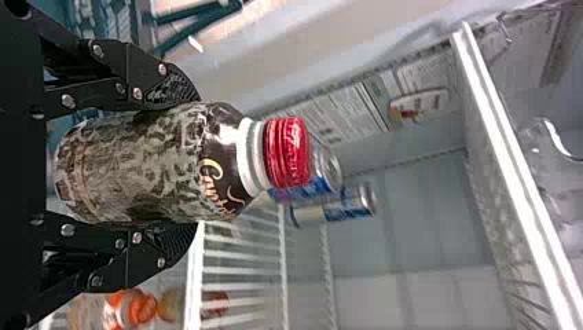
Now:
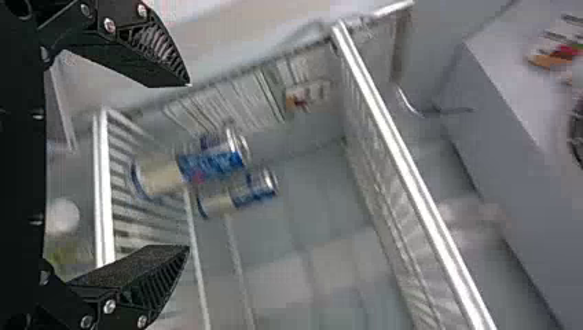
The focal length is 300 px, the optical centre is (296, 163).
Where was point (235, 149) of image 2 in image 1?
[322, 174]
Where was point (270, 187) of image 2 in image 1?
[365, 207]
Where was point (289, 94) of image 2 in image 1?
[394, 105]
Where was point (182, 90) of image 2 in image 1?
[278, 102]
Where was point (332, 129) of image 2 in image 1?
[449, 140]
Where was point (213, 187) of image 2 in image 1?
[307, 197]
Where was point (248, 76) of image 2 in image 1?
[346, 88]
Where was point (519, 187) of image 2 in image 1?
out of view
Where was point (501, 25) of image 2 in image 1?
out of view
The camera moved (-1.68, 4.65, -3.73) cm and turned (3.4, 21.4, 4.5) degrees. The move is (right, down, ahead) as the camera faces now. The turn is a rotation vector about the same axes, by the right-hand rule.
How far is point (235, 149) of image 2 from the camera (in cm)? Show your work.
Match in image 1: (322, 174)
Lens distortion: small
Corrected for the turn = (322, 174) rotated by (-3.4, -21.4, -4.5) degrees = (209, 195)
Shift in y = 195 − 149 = 46 px
Pixels from centre = 195 − 163 = 32 px
Depth = (focal length × move down − pixels from centre × move ahead) / shift = (300 × 4.65 − 32 × (-3.73)) / 46 = (1395 − (-119.36)) / 46 = 1514.36 / 46 = 32.9 cm
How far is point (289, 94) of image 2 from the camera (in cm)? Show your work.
Match in image 1: (394, 105)
Lens distortion: small
Corrected for the turn = (394, 105) rotated by (-3.4, -21.4, -4.5) degrees = (275, 123)
Shift in y = 123 − 94 = 29 px
Pixels from centre = 123 − 163 = -40 px
Depth = (focal length × move down − pixels from centre × move ahead) / shift = (300 × 4.65 − (-40) × (-3.73)) / 29 = (1395 − 149.2) / 29 = 1245.8 / 29 = 43.0 cm
